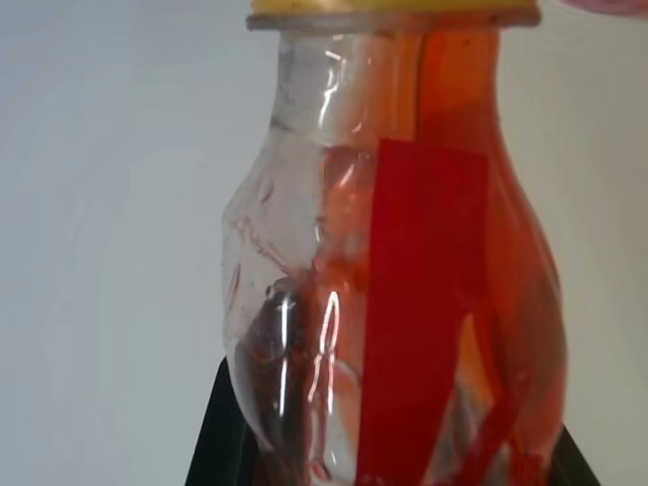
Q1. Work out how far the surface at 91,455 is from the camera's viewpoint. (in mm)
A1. Roughly 319 mm.

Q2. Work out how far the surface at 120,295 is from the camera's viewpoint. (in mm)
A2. Roughly 334 mm.

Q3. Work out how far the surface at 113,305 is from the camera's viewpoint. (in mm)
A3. Roughly 333 mm.

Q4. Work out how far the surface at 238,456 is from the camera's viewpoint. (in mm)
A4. Roughly 61 mm.

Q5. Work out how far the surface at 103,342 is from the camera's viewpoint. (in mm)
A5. Roughly 330 mm.

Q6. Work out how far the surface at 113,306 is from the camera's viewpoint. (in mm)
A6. Roughly 333 mm.

